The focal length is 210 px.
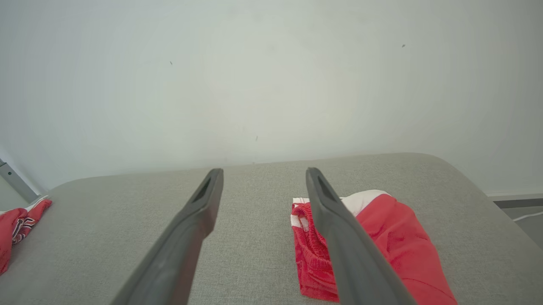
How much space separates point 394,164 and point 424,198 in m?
0.102

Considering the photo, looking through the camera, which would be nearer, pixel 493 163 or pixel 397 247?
pixel 397 247

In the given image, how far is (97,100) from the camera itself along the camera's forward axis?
23.90 inches

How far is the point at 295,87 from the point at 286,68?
0.049 metres

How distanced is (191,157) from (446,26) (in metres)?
0.732

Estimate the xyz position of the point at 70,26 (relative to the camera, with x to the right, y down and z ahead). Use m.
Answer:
(-0.521, -0.326, 0.508)

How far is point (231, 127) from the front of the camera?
0.598m

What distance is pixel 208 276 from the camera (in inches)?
10.32

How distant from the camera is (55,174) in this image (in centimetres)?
80.4

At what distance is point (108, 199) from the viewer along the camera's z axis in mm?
441

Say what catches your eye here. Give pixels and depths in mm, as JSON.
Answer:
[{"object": "garment", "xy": [394, 242], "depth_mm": 240}]

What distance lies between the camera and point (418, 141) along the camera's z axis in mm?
554

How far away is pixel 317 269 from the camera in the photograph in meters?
0.214

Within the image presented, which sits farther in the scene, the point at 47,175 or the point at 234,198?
the point at 47,175

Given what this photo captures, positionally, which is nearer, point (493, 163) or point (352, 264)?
point (352, 264)

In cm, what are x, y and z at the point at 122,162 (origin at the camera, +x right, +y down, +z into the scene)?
(-51.9, 3.8, 71.8)

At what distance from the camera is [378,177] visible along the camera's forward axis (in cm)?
38.4

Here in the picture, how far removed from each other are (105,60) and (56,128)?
36.5 cm
